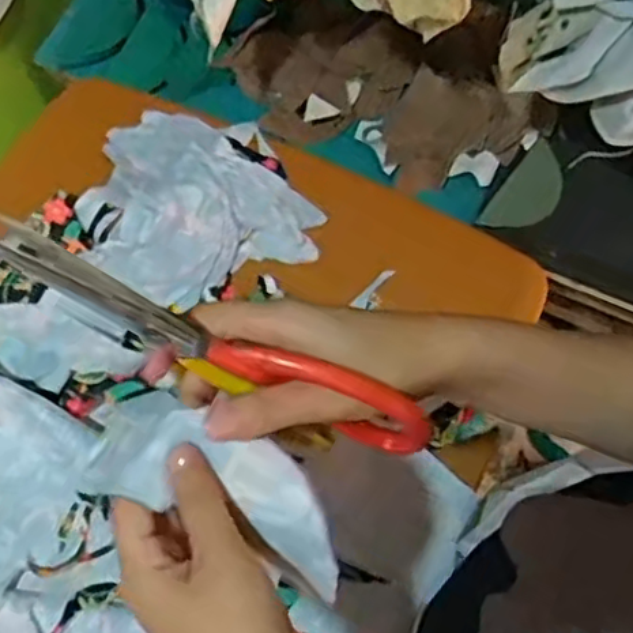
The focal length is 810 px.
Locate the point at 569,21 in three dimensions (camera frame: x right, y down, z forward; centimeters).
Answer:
(17.1, -19.9, 53.7)

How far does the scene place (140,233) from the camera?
64.9 cm

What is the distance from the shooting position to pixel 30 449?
0.59m

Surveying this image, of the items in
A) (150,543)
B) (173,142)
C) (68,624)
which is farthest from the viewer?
(173,142)

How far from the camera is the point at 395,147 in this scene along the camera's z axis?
2.634 ft

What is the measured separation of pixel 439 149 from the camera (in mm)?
797

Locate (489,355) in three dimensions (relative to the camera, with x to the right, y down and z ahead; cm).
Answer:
(7.7, 1.7, 36.2)

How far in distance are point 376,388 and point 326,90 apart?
54.7 centimetres

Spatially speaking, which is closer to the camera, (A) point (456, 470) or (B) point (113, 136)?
(A) point (456, 470)

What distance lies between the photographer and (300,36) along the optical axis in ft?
2.71

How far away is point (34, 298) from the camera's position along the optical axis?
62.2 cm

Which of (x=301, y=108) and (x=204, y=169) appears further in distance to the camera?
(x=301, y=108)

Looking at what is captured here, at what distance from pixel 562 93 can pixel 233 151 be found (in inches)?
10.61

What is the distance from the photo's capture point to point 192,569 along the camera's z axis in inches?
12.72

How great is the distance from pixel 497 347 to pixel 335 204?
332 millimetres

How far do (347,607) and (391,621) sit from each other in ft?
0.10

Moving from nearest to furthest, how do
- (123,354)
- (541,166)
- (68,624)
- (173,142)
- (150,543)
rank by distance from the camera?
(150,543) → (68,624) → (123,354) → (173,142) → (541,166)

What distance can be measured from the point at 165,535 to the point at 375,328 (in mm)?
127

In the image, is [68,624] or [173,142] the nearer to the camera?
[68,624]

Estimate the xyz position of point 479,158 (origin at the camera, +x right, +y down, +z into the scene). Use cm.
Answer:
(15.8, -15.3, 77.7)

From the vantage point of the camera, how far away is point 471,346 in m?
0.36

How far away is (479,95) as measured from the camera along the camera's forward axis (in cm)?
78.8

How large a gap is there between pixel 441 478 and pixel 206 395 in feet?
0.82
